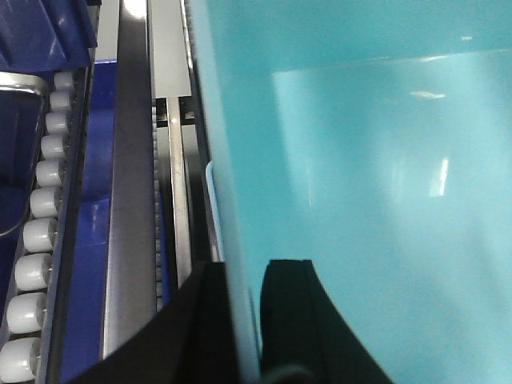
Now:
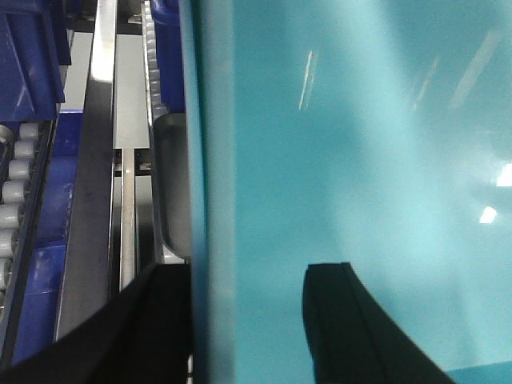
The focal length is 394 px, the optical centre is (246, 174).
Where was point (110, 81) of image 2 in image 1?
[143, 17]
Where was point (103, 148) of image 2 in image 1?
[141, 96]
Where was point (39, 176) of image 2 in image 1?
[78, 129]
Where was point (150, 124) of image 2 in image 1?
[190, 67]
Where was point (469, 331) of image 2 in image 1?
out of view
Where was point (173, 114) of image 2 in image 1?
hidden
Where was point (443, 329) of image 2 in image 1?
out of view
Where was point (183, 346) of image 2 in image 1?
on the gripper
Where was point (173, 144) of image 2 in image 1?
hidden
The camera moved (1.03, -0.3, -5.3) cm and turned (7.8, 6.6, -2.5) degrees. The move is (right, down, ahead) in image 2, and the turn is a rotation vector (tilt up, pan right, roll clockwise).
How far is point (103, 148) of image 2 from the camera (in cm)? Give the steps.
In image 1: (141, 96)
Lens distortion: small
With the camera's turn undone = (141, 96) rotated by (-7.8, -6.6, 2.5) degrees = (96, 143)
Disparity in x = 96 − 103 = -7 px, too small to triangulate
Depth ≈ 49.7 cm
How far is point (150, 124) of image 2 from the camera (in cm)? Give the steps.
In image 1: (190, 67)
Lens distortion: small
With the camera's turn undone = (190, 67) rotated by (-7.8, -6.6, 2.5) degrees = (148, 118)
Disparity in y = 118 − 124 = -6 px, too small to triangulate
Depth ≈ 57.3 cm
